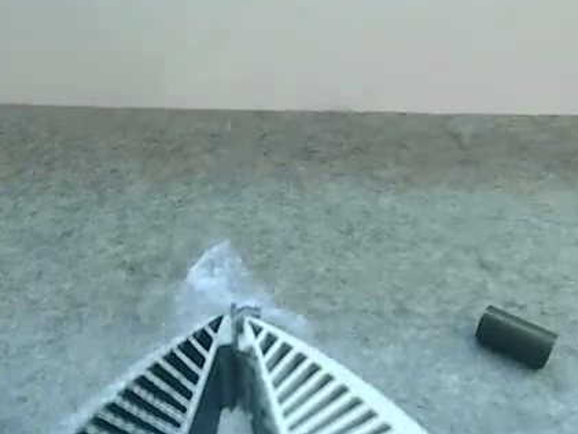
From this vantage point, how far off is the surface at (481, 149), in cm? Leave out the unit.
45.2
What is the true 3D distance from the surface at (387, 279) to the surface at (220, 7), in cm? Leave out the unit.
23.7
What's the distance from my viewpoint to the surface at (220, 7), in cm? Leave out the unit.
44.9
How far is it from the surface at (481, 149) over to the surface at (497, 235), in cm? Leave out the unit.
9.8
